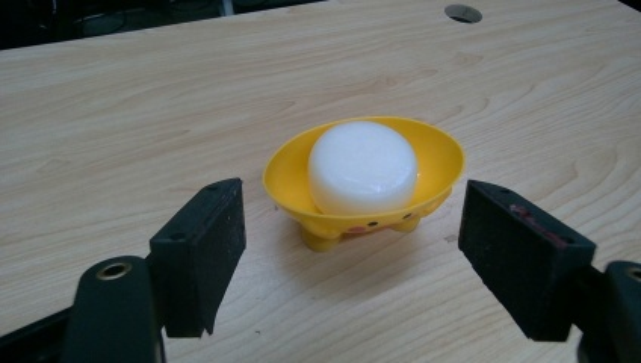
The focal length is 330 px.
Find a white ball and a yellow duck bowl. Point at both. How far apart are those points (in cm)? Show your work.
White ball: pixel (362, 170), depth ~ 18.5 cm
Yellow duck bowl: pixel (437, 147), depth ~ 22.0 cm
Offset in the image plane ~ 5.8 cm
Depth offset = 22.0 - 18.5 = 3.5 cm
Total distance = sqrt(offset in the image plane**2 + depth offset**2) = sqrt(5.8**2 + 3.5**2) = 6.8 cm
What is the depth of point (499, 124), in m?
0.307
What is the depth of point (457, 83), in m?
0.342
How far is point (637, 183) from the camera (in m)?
0.274
